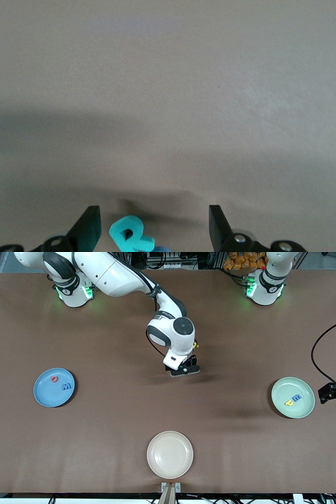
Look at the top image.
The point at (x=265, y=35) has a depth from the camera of 7.1 inches.
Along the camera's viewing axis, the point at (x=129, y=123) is 7.1 inches out.
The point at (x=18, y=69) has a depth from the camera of 7.0 inches.
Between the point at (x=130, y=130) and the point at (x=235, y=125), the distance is 3.4 inches.
